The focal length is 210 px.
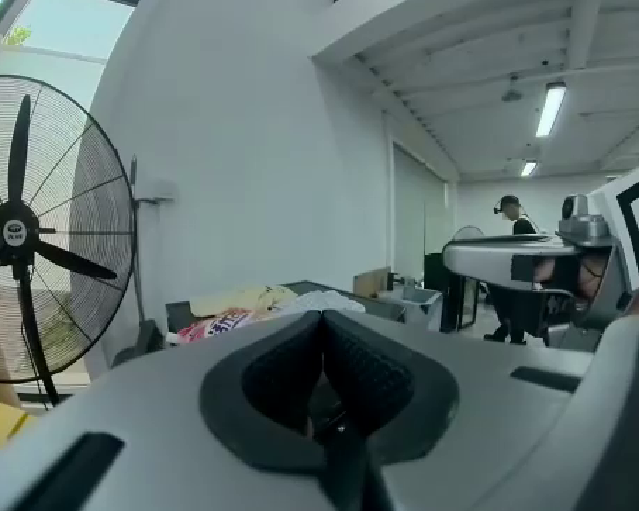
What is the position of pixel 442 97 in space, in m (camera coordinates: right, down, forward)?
(1.449, -1.726, 1.803)

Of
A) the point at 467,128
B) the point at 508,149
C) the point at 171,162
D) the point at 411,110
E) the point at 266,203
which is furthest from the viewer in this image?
the point at 508,149

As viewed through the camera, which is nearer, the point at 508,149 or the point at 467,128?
the point at 467,128

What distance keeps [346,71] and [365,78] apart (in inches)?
10.17

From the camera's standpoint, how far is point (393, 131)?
6.949 ft

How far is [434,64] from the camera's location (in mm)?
1298

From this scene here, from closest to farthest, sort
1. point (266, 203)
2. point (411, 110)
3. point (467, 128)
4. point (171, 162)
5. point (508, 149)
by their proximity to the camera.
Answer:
point (171, 162), point (266, 203), point (411, 110), point (467, 128), point (508, 149)

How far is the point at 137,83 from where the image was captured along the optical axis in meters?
0.511

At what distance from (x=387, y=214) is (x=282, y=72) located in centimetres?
159.8

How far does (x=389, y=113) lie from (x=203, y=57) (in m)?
1.993

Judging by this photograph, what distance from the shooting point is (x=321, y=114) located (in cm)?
127.0

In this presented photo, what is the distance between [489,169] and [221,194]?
545.2 centimetres

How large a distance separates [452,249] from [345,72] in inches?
76.26

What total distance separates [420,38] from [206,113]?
1723mm

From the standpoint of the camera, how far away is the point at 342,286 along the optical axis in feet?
5.380

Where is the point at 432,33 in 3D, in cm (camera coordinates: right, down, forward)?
(91.0, -163.7, 95.6)

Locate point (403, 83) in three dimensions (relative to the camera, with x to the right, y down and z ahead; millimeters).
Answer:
(906, -1742, 1673)

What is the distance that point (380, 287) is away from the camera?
204.4cm

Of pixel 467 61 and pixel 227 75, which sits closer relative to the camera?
pixel 227 75

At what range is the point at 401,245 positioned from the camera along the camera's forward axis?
2.593 meters

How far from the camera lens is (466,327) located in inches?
100.08

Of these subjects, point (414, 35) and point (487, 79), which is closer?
point (414, 35)

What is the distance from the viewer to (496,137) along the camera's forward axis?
8.055 ft
